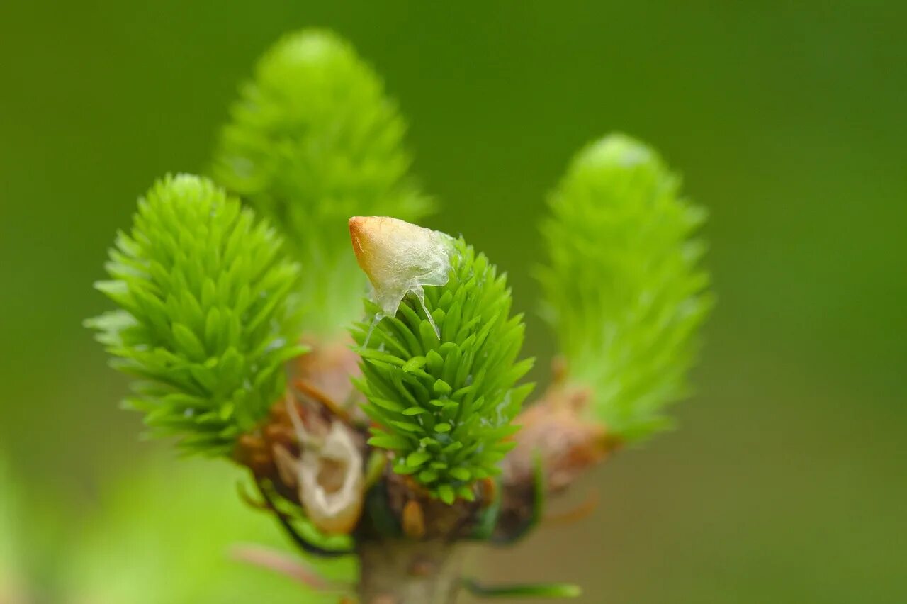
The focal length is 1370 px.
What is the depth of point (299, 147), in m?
0.113
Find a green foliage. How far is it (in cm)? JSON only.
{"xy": [625, 281], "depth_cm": 11.3}
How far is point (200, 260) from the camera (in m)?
0.094
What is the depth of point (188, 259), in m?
0.094
